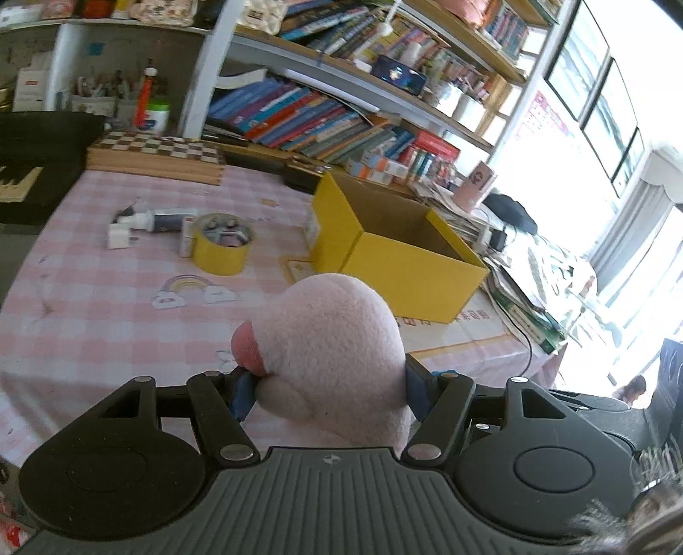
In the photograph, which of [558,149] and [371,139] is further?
[558,149]

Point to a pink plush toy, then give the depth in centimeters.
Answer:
(333,349), 11.6 centimeters

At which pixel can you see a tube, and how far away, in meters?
(170,215), 0.391 meters

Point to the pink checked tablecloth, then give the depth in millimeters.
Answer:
(86, 299), 264 millimeters

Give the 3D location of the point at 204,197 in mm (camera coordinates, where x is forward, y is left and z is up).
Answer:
(529, 225, 156)

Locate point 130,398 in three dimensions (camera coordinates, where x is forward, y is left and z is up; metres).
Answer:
(0.077, 0.059, -0.034)

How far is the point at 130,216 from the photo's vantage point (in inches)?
14.29

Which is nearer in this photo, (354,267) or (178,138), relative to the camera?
(354,267)

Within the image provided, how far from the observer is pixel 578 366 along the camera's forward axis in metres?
1.574

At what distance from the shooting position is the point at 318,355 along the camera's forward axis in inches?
4.54

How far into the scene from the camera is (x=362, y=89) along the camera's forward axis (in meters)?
0.821

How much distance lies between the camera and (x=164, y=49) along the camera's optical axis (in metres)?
0.634

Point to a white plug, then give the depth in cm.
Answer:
(117, 237), 33.1 cm

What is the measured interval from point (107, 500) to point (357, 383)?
0.092m

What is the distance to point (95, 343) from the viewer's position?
0.770 feet

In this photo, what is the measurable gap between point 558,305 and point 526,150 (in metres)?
1.190

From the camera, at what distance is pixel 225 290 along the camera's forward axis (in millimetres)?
369

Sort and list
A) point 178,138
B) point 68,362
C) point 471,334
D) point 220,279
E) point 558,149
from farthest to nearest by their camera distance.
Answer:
point 558,149, point 178,138, point 471,334, point 220,279, point 68,362

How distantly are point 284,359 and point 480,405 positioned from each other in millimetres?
71

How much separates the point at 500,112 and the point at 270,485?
124.3 centimetres

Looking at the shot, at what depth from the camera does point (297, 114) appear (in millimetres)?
756
